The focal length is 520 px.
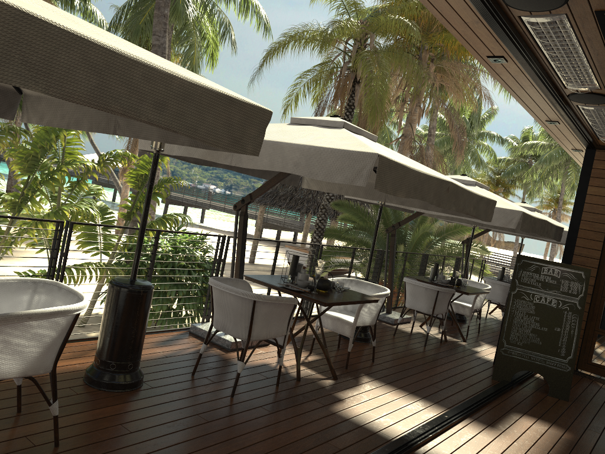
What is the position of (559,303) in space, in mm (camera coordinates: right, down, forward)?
(2819, 948, 5740)

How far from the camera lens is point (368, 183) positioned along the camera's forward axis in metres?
5.88

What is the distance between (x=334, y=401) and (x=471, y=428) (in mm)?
1117

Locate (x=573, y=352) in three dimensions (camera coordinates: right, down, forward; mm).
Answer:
(2877, 1439, 5563)

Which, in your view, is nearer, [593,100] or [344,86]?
[593,100]

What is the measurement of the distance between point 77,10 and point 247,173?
2881cm

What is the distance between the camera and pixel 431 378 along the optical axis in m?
5.29

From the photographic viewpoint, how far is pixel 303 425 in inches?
141

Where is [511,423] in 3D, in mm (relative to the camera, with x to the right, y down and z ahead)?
(1781, 1756, 4455)

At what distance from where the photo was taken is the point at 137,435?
301cm

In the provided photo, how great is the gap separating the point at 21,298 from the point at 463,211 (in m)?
3.29

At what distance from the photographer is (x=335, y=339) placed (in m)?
6.12

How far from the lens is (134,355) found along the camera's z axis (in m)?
3.62

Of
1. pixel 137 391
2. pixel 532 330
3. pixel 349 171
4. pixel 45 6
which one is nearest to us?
pixel 45 6

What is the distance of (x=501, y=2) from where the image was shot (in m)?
3.29

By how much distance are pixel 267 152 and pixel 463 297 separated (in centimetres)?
578

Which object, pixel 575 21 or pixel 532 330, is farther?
pixel 532 330

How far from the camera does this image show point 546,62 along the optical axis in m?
4.20

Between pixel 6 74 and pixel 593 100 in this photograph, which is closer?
pixel 6 74

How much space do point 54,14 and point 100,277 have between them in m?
7.83

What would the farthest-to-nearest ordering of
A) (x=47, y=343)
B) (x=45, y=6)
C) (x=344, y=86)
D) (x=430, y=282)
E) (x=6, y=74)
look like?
(x=344, y=86), (x=430, y=282), (x=47, y=343), (x=45, y=6), (x=6, y=74)

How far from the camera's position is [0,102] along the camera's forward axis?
3639 mm

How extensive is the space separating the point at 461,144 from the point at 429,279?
9491 millimetres
